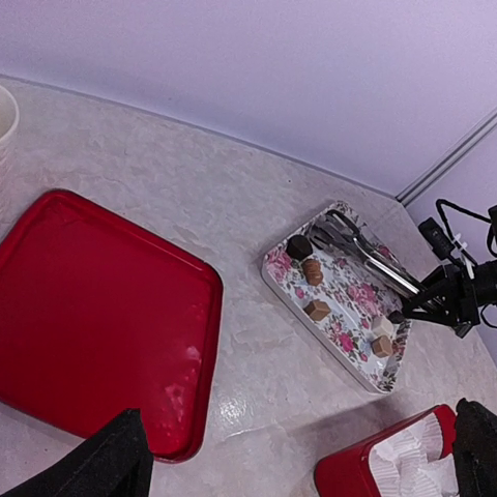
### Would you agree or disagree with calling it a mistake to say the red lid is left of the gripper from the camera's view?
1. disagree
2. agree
1

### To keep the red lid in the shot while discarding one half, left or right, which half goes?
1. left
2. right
2

